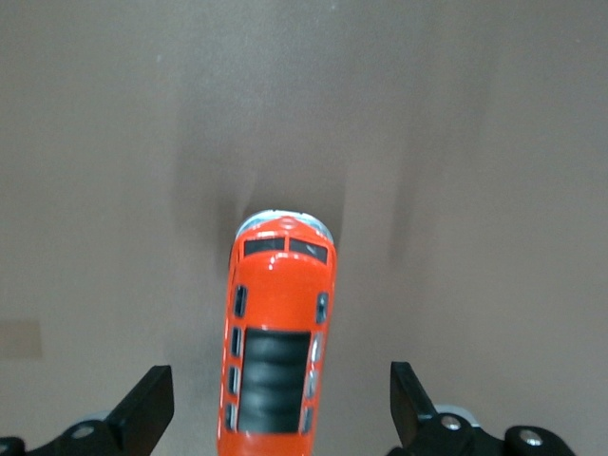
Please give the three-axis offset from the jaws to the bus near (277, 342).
Left: 2 mm; up: 17 mm; back: 9 mm
